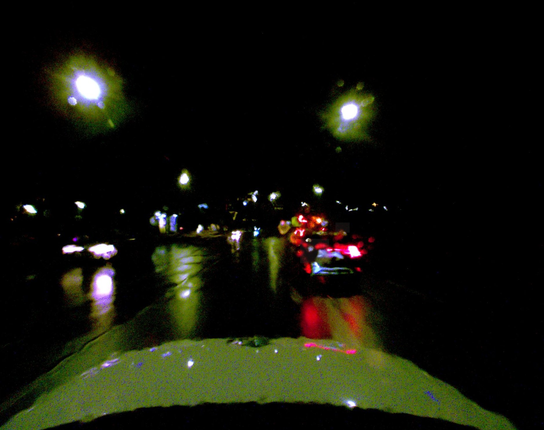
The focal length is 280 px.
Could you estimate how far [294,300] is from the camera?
644 centimetres

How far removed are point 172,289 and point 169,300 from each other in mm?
1204

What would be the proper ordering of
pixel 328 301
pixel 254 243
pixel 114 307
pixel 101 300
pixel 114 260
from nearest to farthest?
pixel 114 307
pixel 101 300
pixel 328 301
pixel 114 260
pixel 254 243

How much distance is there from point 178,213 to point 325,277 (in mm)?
41666

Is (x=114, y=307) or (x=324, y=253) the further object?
(x=324, y=253)

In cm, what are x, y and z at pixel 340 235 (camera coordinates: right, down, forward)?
(185, 56, 779)

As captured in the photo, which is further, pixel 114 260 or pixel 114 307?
pixel 114 260

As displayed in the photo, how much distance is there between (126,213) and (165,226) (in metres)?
10.9

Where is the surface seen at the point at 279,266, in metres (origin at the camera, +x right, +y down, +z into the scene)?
(0.36, 2.30, 12.71)

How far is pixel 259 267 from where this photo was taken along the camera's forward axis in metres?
12.1

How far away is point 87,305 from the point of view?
5.57 meters

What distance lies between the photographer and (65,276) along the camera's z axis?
9.03 m

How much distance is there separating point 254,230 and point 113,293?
161 feet

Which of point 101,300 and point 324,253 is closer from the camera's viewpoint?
point 101,300

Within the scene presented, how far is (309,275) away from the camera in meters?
7.55

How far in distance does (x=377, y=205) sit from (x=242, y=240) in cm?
3782

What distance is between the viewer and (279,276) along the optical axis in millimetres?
9795

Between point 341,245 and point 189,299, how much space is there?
416 cm

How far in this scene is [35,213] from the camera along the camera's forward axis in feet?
42.1

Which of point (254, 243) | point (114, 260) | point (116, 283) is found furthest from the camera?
point (254, 243)

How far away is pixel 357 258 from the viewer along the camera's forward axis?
7558mm

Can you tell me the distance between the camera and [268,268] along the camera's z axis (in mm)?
11850

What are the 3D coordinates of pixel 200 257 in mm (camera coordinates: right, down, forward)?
(-4266, 2496, 16310)
